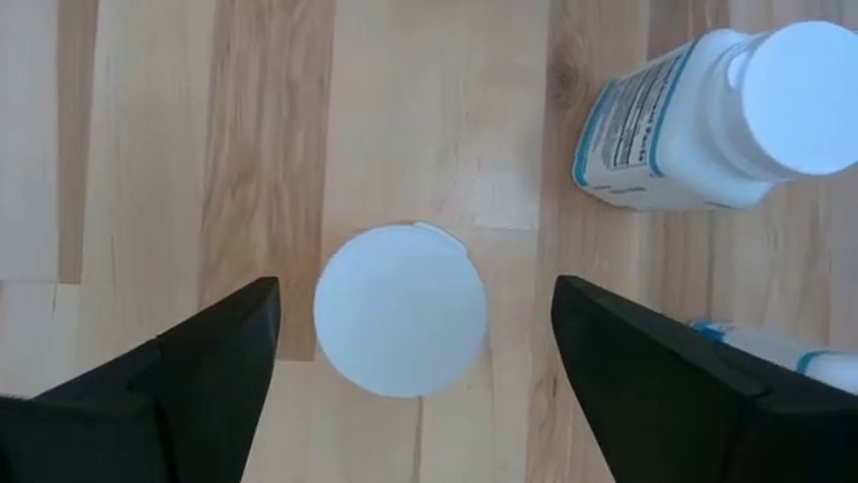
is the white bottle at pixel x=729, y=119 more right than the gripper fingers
yep
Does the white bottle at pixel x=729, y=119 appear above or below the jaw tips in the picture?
above
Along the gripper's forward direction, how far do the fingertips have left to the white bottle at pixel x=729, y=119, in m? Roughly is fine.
0.03 m
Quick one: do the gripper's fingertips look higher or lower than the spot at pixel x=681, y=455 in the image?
higher
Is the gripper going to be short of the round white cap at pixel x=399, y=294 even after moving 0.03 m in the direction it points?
nope
